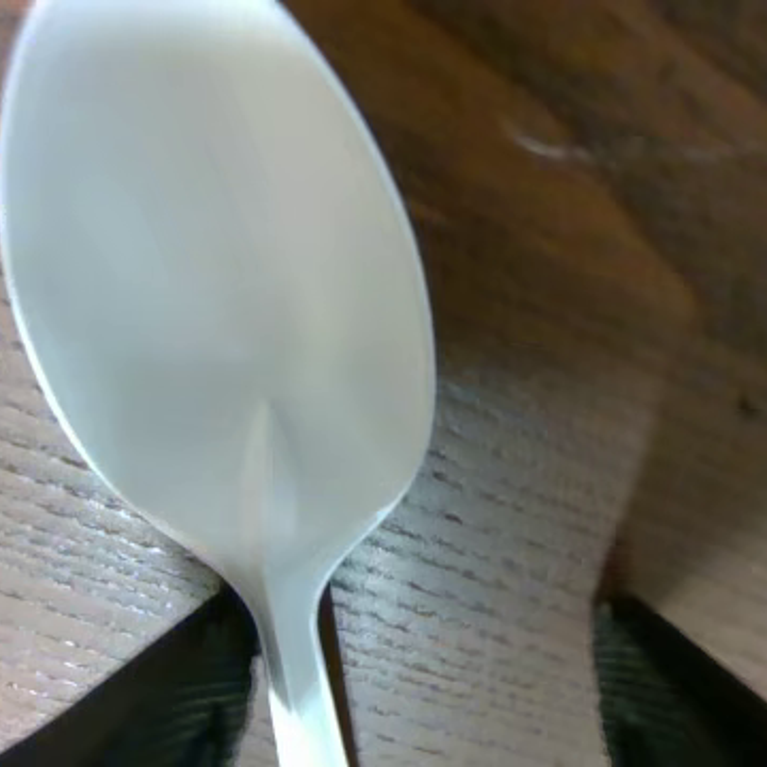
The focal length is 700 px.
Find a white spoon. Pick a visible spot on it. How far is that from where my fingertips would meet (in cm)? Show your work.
Where the fingertips would meet: at (409, 629), depth: about 9.5 cm
White spoon: at (209, 246), depth: about 6.8 cm
Forward = object depth - fingertip depth = 6.8 - 9.5 = -2.7 cm
Right of the fingertips: about -1.9 cm
Down from the fingertips: about -4.7 cm
Straight-line distance = sqrt(forward^2 + right^2 + down^2) = sqrt((-2.7)^2 + (-1.9)^2 + (-4.7)^2) = 5.7 cm
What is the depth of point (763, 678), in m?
0.104
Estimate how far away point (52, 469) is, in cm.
8.4
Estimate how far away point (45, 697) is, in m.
0.104
